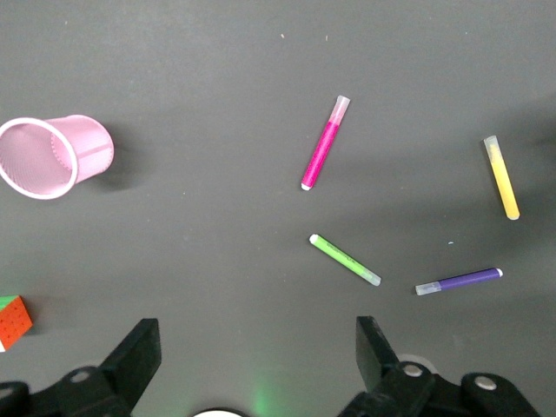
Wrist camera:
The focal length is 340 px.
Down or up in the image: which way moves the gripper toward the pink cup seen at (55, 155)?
up
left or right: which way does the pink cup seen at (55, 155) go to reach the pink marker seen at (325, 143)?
right
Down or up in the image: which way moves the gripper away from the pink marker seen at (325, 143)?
down
